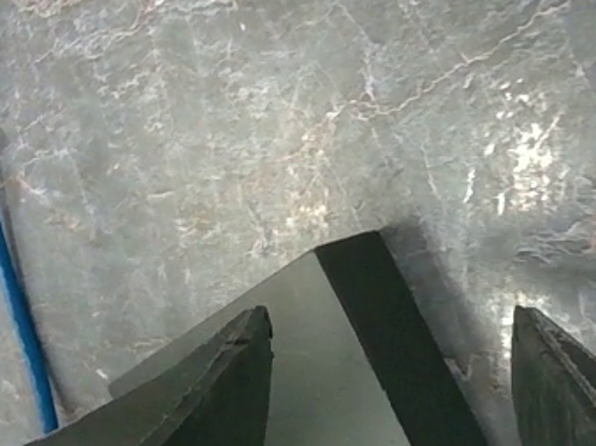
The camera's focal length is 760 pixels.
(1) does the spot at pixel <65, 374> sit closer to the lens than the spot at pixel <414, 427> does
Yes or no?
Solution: No
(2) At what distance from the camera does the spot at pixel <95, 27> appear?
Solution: 25.1 cm
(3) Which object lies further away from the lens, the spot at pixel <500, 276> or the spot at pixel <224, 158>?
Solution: The spot at pixel <224, 158>
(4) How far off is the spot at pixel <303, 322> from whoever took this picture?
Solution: 17.8 cm
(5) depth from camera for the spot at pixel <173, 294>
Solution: 24.9 cm
